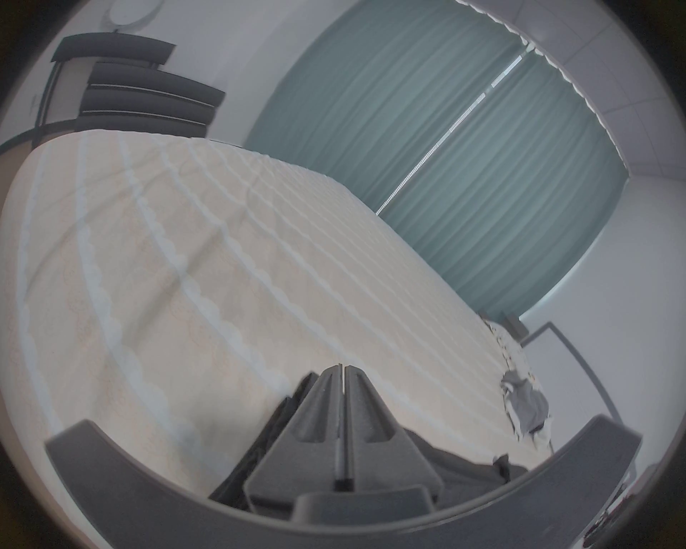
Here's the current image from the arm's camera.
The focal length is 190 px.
[request] Camera distance of the spot at pixel (278, 146) in mm? Digits only.
[reply] 1557
[request] How far does the spot at pixel (198, 295) sit from the spot at pixel (350, 300) in mm? Digits only.
[reply] 202
[request] What's the distance between the spot at pixel (443, 205) and the spot at pixel (458, 162) in mm? Digits only.
[reply] 369
[request] quick check: the spot at pixel (350, 300) or the spot at pixel (443, 205) closer to cam?
[reply] spot at pixel (350, 300)
[request] dist the spot at pixel (402, 385) to the spot at pixel (278, 146) in mm? Digits only.
[reply] 2077
